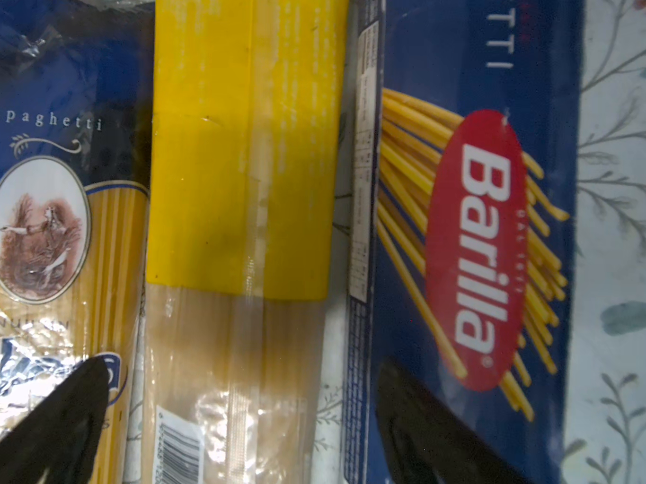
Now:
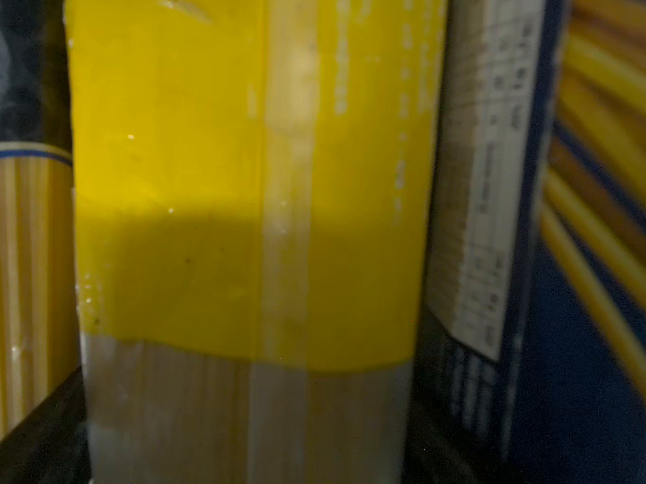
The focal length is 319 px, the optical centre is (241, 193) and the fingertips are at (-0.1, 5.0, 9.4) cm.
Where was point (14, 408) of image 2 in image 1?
[104, 328]
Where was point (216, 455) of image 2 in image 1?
[216, 346]
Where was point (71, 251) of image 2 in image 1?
[143, 238]
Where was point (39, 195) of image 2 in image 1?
[129, 207]
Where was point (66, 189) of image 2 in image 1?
[143, 205]
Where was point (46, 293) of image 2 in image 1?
[127, 262]
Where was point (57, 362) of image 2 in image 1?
[127, 304]
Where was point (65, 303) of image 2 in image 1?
[135, 269]
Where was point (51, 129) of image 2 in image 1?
[138, 174]
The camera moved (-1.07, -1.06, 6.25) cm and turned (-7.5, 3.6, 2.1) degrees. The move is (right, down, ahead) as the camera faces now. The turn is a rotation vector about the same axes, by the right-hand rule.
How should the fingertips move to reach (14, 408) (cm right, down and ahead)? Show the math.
Match in image 1: (104, 328)
Lens distortion: small
With the camera's turn undone = (104, 328) rotated by (7.5, -3.6, -2.1) degrees = (91, 289)
Parallax in y = 289 − 408 = -119 px
Pixels from centre = 289 − 193 = 96 px
Depth = (focal length × move down − pixels from centre × move ahead) ÷ parallax = (319 × (-1.06) − 96 × 6.25) ÷ (-119) = (-338.14 − 600) ÷ (-119) = -938.14 ÷ (-119) = 7.9 cm
Right of the camera ≈ -5.6 cm
Down from the camera ≈ 5.0 cm
Offset = (right, down, depth) − fingertips = (-5.6, 5.0, 7.9) − (-0.1, 5.0, 9.4) = (-5.5, 0.0, -1.5) cm
Between the fingers? no
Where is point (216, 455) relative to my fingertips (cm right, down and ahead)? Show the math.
Match in image 1: (216, 346)
Lens distortion: small
With the camera's turn undone = (216, 346) rotated by (7.5, -3.6, -2.1) degrees = (202, 299)
Parallax in y = 299 − 455 = -156 px
Pixels from centre = 299 − 193 = 106 px
Depth = (focal length × move down − pixels from centre × move ahead) ÷ parallax = (319 × (-1.06) − 106 × 6.25) ÷ (-156) = (-338.14 − 662.5) ÷ (-156) = -1000.64 ÷ (-156) = 6.4 cm
Right of the camera ≈ -0.5 cm
Down from the camera ≈ 5.0 cm
Offset = (right, down, depth) − fingertips = (-0.5, 5.0, 6.4) − (-0.1, 5.0, 9.4) = (-0.4, 0.0, -3.0) cm
Between the fingers? maybe
